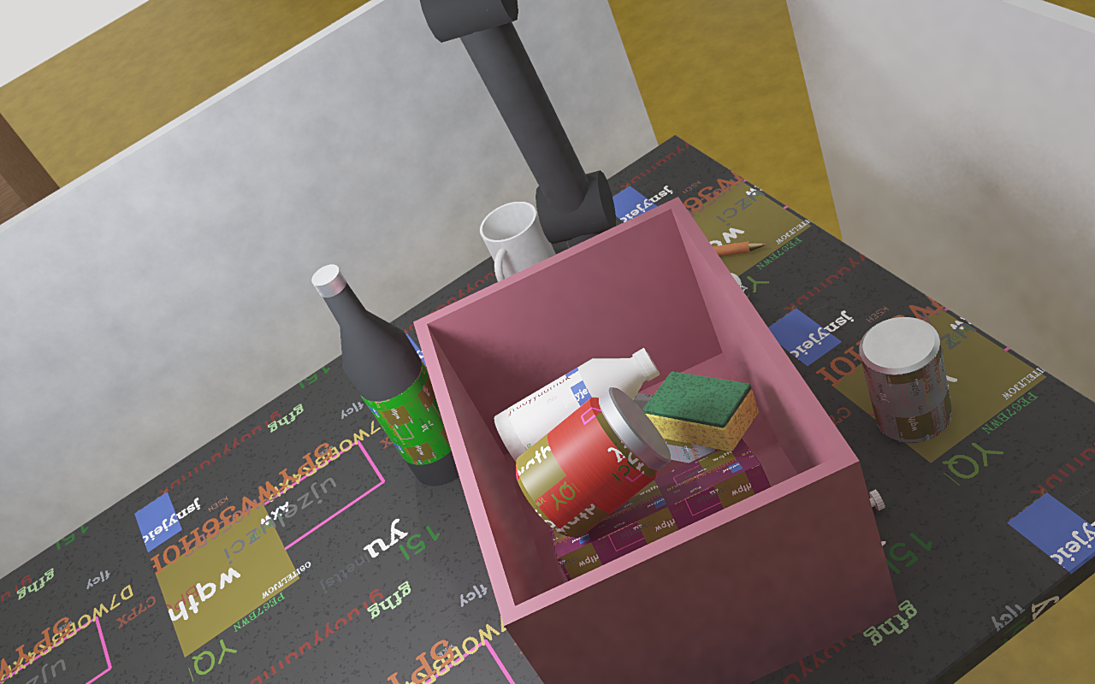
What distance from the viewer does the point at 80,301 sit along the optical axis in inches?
57.95

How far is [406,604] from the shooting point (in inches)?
48.81

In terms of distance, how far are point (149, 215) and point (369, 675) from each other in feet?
2.115

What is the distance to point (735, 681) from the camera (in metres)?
1.036

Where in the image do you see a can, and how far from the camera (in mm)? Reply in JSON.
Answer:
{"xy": [906, 379], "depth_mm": 1093}

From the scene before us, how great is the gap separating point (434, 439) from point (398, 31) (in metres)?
0.546

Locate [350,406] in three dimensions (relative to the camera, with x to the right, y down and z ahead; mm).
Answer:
(-251, 82, 1497)

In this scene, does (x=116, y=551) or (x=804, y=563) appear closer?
(x=804, y=563)

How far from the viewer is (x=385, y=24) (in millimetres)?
1484

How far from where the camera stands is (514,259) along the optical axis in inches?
59.16

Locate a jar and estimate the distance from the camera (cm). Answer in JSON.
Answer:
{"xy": [591, 462], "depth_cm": 96.8}

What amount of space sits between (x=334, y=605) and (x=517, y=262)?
1.613 feet

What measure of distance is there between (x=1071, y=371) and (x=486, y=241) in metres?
0.805

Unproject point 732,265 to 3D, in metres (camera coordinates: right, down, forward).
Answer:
(0.226, -0.093, 1.432)

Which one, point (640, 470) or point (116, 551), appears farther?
point (116, 551)

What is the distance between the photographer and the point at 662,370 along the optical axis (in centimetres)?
132.4

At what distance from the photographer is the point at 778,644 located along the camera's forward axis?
1.018 m

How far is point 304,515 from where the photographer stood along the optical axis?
4.551 feet

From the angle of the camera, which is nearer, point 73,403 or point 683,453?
point 683,453
